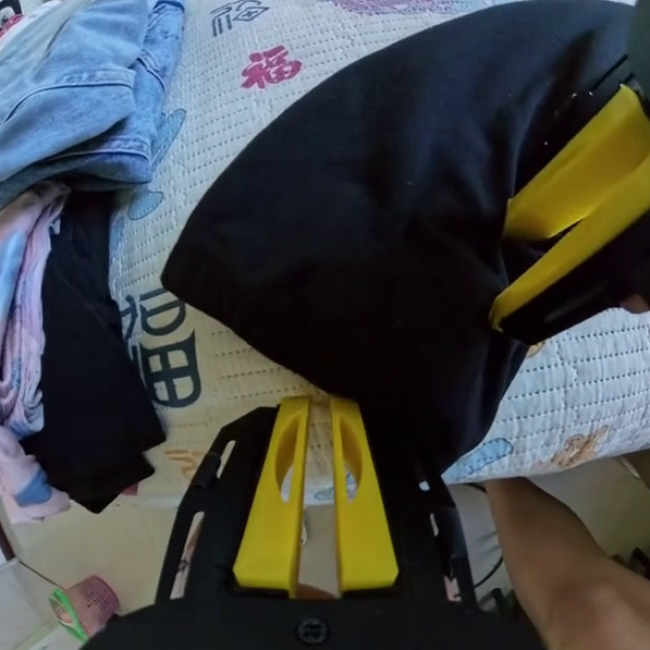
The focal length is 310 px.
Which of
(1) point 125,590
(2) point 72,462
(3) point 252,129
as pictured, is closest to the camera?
(2) point 72,462

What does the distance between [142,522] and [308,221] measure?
1045mm

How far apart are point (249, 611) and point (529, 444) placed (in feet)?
0.51

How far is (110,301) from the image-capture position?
0.15 metres

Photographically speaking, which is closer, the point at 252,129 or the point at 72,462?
the point at 72,462

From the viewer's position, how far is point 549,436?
0.13 meters

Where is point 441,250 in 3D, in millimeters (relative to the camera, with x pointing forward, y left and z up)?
(123, -48, 32)

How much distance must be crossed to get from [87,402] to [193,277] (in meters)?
0.08

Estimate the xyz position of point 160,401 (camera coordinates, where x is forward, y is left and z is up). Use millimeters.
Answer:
(151, 92, -39)

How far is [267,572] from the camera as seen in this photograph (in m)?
0.05

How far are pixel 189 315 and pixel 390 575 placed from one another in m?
0.14

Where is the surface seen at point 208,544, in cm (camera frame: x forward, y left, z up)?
(5.6, 2.8, -5.0)

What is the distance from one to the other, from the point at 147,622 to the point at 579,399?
7.57 inches

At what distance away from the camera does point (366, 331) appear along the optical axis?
0.401 ft

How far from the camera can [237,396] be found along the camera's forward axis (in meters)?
0.14

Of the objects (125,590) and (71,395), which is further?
(125,590)

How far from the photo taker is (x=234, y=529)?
0.198 feet

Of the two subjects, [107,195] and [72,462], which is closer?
[72,462]

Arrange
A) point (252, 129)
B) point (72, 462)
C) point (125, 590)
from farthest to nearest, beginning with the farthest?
point (125, 590)
point (252, 129)
point (72, 462)

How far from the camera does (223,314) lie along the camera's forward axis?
13.3 centimetres

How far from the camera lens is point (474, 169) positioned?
12.5 centimetres

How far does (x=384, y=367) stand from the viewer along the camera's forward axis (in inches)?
4.75

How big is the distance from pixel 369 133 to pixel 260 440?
0.455 feet
